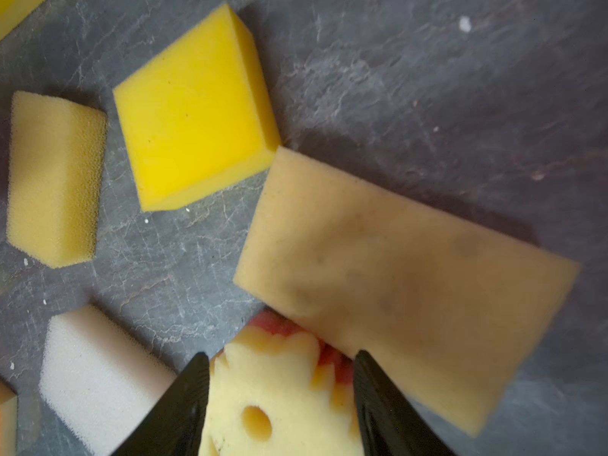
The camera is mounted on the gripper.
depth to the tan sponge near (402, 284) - 10.7 centimeters
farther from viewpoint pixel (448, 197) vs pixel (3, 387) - pixel (3, 387)
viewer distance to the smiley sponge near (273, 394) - 11.2 centimeters
